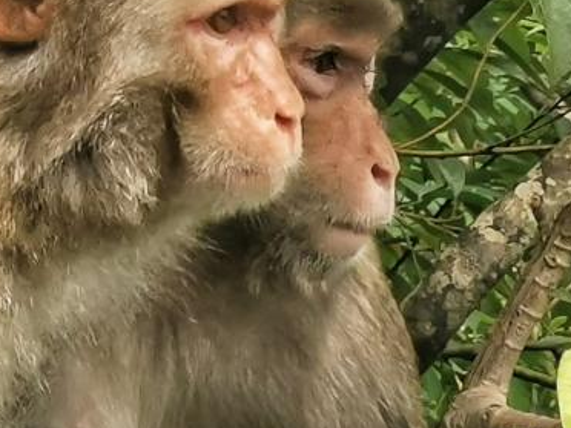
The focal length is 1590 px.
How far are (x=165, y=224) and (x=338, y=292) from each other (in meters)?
0.69

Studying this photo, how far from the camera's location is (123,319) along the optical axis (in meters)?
2.55

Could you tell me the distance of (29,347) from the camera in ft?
6.98

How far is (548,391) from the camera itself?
134 inches

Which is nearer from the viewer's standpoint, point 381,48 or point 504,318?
point 504,318

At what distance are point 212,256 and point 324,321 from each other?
0.24 metres

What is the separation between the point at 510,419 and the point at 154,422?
1396 mm

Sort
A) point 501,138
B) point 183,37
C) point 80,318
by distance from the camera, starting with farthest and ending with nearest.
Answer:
point 501,138 → point 80,318 → point 183,37

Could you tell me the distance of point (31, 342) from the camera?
2119 millimetres

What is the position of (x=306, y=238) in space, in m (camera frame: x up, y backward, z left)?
(-0.04, -2.39, -0.03)

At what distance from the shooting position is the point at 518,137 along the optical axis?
3632 millimetres

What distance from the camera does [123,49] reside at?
1.91m

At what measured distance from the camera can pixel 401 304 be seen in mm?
3208

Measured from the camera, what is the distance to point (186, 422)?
9.04 feet

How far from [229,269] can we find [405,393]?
1.37ft

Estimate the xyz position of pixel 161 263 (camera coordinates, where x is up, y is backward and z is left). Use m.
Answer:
(-0.07, -2.38, 0.19)

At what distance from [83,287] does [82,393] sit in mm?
565

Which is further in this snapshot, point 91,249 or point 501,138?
point 501,138

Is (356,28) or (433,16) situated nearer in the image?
(356,28)

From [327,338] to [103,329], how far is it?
0.42m

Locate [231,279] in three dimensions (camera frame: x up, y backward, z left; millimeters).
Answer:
(-110, -2637, 90)

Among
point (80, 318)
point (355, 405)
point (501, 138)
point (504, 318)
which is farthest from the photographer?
point (501, 138)

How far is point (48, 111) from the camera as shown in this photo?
6.26ft
